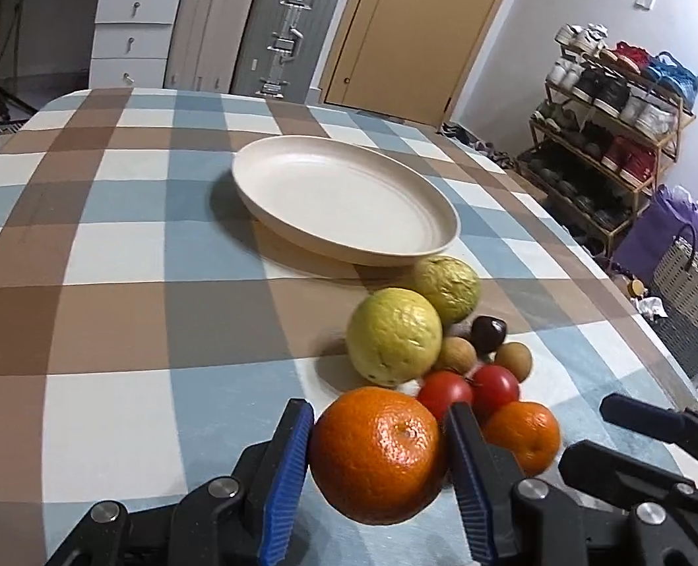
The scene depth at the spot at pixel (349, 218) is 13.3 in.
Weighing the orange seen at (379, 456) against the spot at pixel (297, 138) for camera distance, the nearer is the orange seen at (379, 456).
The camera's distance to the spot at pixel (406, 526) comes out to 6.1 in.
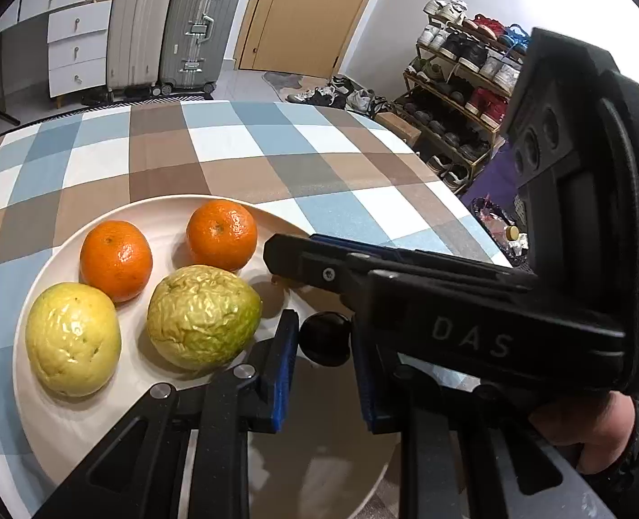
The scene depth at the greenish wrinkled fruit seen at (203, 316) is 3.8 in.
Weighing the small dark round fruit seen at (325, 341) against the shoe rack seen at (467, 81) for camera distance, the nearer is the small dark round fruit.
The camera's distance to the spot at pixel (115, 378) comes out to 3.9 in.
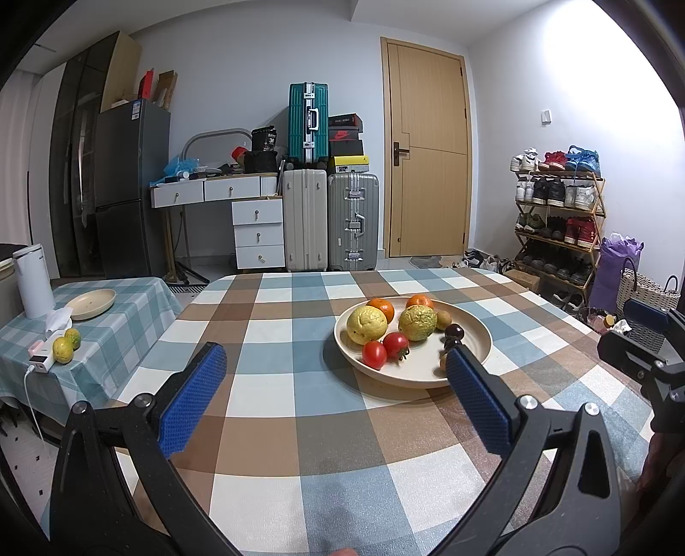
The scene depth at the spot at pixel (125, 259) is 61.4 in.
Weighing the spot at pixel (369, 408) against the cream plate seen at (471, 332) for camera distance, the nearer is the spot at pixel (369, 408).
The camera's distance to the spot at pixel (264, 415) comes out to 8.1 in.
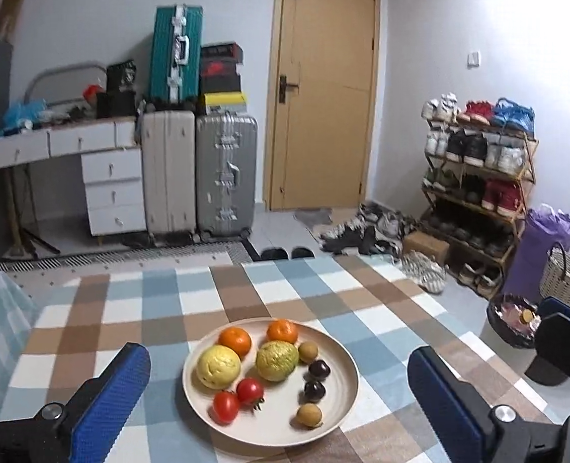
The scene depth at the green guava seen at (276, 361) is 12.4 in.
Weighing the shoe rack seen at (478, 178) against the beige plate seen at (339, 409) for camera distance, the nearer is the beige plate.
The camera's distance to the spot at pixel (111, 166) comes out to 58.1 in.
